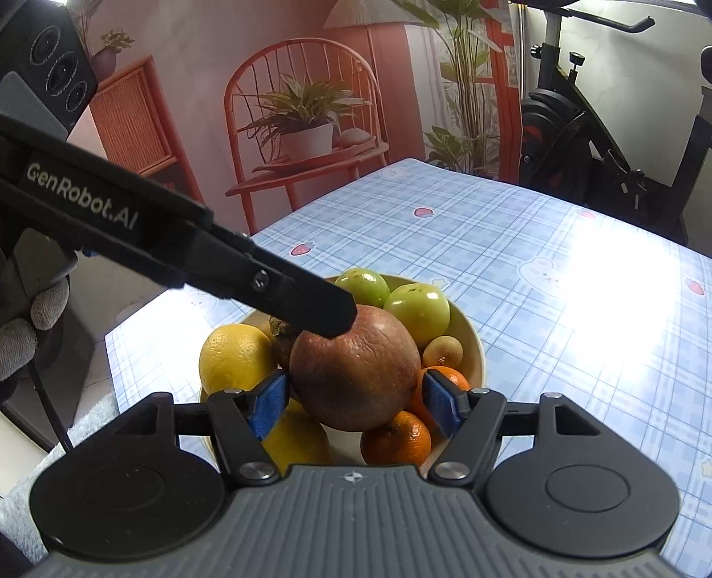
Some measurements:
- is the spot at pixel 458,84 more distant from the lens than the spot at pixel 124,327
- yes
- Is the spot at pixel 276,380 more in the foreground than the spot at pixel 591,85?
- yes
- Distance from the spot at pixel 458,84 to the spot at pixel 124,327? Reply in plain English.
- Roughly 93.1 cm in a straight line.
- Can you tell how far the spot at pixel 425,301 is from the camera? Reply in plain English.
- It's about 19.5 cm away.
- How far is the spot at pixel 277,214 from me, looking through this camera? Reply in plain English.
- Roughly 82.2 cm.
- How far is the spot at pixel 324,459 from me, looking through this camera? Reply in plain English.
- It's roughly 16.3 cm from the lens.
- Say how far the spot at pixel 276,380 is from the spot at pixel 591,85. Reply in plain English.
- Close to 135.0 cm.
